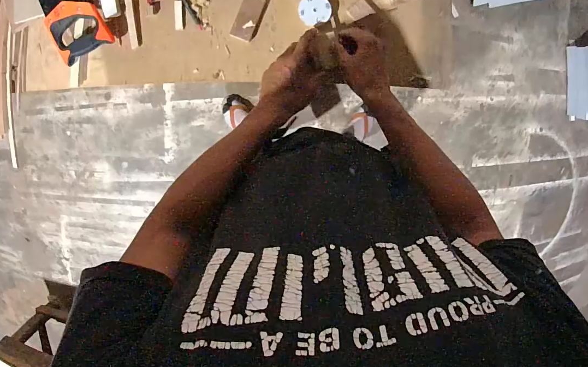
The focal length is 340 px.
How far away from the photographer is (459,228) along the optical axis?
1.062 feet

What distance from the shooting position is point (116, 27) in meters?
0.527

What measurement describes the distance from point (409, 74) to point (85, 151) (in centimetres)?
155.5

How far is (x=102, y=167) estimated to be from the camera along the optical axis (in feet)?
4.893

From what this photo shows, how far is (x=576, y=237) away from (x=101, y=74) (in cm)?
266.5

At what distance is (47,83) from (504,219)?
78.96 inches

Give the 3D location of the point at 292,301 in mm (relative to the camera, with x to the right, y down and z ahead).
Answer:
(-2, 78, 211)

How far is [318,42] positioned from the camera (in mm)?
513

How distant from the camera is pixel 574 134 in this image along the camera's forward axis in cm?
139.1

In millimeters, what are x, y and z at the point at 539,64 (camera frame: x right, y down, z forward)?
(1312, -594, 1355)

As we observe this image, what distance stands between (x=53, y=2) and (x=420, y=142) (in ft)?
2.363

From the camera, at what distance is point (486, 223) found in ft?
1.140

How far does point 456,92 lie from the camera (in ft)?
4.424

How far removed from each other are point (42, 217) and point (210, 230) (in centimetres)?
210.4

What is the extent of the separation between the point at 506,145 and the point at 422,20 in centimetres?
121.9

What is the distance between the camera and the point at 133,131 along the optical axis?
1456mm

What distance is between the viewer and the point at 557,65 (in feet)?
4.525

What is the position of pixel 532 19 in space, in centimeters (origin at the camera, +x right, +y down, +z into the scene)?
(121.2, -79.5, 123.2)
